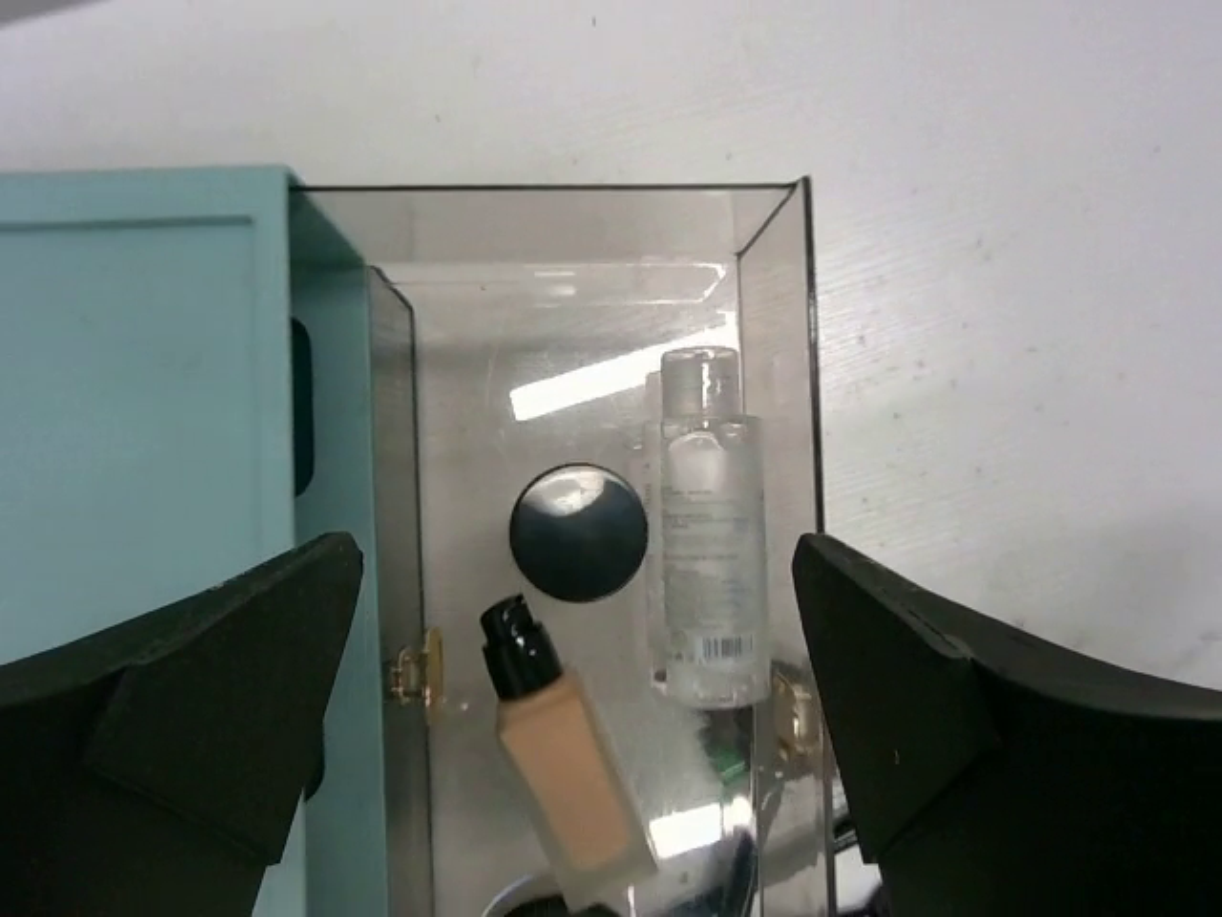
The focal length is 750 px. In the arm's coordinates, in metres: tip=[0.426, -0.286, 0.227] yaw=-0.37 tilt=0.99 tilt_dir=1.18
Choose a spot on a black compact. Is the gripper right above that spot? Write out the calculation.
Black compact: at (579, 530)
Spot straight below the gripper: (588, 548)
Gap right in the image ~ -0.003 m
Gap up in the image ~ 0.006 m
Image right, in the arm's axes = (cos(yaw), sin(yaw)) = (cos(-0.37), sin(-0.37)) = (0.932, -0.362)
Image up, in the arm's axes = (-sin(yaw), cos(yaw)) = (0.362, 0.932)
Move = gap right * image right + gap up * image up = -0.003 * (0.932, -0.362) + 0.006 * (0.362, 0.932) = (-0.001, 0.007) m
Target = tip + move = (0.426, -0.286) + (-0.001, 0.007) = (0.425, -0.279) m
Length of the move = sqrt((-0.001)**2 + 0.007**2) = 0.007 m
Lined up (within 0.02 m)? 0.007 < 0.02, so yes
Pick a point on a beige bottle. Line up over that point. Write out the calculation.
Beige bottle: at (587, 826)
Spot straight below the gripper: (588, 548)
Gap right in the image ~ -0.001 m
Gap up in the image ~ -0.089 m
Image right, in the arm's axes = (cos(yaw), sin(yaw)) = (cos(-0.37), sin(-0.37)) = (0.932, -0.362)
Image up, in the arm's axes = (-sin(yaw), cos(yaw)) = (0.362, 0.932)
Move = gap right * image right + gap up * image up = -0.001 * (0.932, -0.362) + (-0.089) * (0.362, 0.932) = (-0.033, -0.083) m
Target = tip + move = (0.426, -0.286) + (-0.033, -0.083) = (0.393, -0.369) m
Length of the move = sqrt((-0.033)**2 + (-0.083)**2) = 0.089 m
Already lined up (within 0.02 m)? 0.089 >= 0.02, so no
